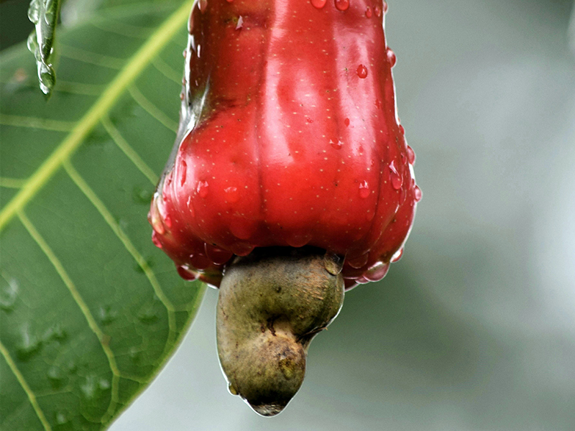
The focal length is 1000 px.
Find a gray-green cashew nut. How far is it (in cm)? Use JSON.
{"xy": [274, 320], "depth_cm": 17.5}
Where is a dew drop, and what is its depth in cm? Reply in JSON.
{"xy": [156, 215], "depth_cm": 19.1}
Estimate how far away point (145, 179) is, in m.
0.25
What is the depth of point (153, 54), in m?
0.26
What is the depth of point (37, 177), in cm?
24.8
